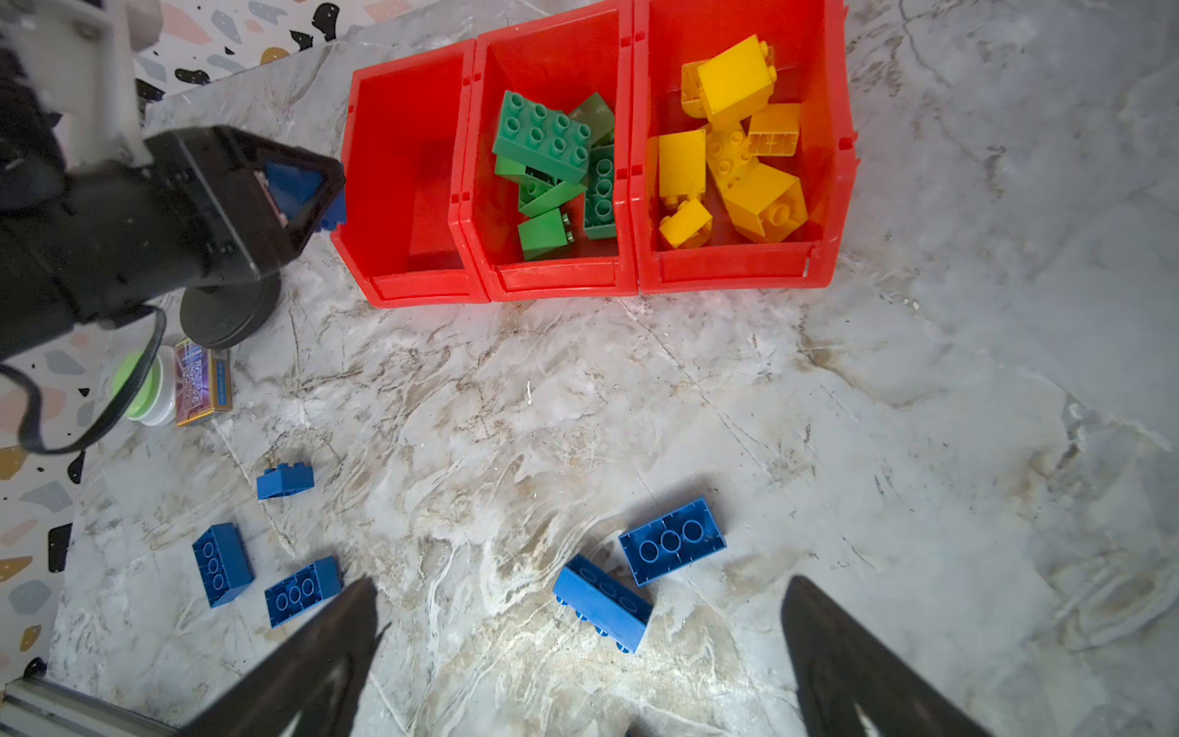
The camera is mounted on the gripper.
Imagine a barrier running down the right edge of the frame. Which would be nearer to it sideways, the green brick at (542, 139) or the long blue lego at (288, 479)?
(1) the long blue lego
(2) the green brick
(2) the green brick
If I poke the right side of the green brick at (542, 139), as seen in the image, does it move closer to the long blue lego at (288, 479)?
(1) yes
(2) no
(1) yes
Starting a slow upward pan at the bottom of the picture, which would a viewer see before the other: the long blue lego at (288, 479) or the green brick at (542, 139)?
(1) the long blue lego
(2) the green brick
(1) the long blue lego
